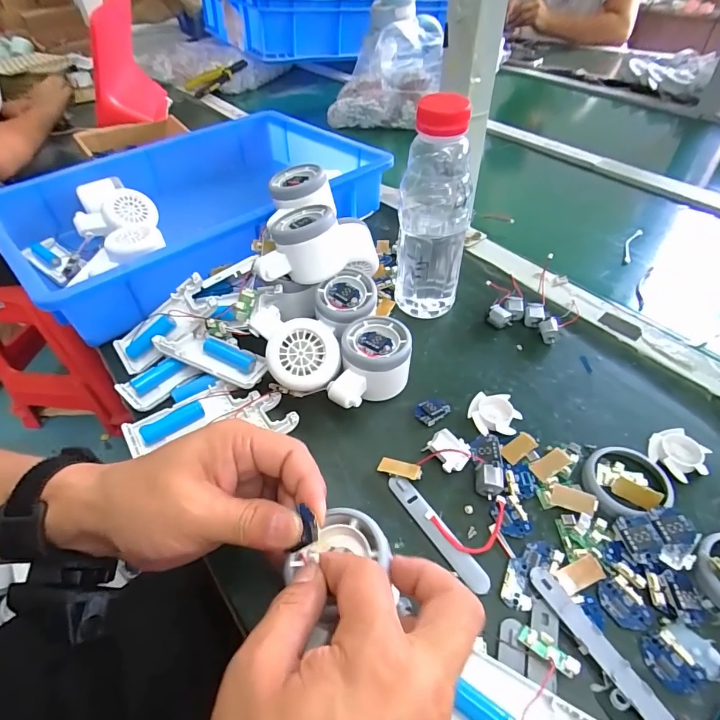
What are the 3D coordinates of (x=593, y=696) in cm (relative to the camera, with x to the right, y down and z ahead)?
(12.9, 18.6, 23.8)

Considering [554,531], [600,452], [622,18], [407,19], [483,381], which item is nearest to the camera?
[554,531]

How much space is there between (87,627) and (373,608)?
0.176 m

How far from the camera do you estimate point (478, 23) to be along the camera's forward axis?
15.72 inches

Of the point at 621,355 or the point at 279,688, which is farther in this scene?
the point at 621,355

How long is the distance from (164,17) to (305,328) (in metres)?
1.426

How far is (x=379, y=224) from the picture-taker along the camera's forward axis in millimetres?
580

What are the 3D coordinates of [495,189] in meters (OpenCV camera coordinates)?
(0.268, -0.336, 0.850)

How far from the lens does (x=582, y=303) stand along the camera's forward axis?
0.456 metres

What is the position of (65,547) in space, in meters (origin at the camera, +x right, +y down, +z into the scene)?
(-0.169, 0.108, 0.248)

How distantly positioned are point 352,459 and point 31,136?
790 millimetres

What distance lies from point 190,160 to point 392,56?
0.447 m

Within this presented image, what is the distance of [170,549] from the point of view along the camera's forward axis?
0.736ft

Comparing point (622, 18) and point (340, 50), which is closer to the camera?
point (340, 50)

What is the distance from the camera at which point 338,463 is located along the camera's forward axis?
0.338 m

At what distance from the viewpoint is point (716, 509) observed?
1.017 feet

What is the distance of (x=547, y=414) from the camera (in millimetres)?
368

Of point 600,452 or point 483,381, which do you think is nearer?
point 600,452

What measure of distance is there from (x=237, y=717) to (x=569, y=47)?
1.630 metres

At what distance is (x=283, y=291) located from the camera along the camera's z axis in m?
0.413

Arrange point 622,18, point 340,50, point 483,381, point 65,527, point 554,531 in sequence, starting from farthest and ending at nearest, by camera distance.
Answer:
point 622,18
point 340,50
point 483,381
point 554,531
point 65,527

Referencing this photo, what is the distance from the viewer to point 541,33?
1289 mm

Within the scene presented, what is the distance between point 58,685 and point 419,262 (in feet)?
1.548
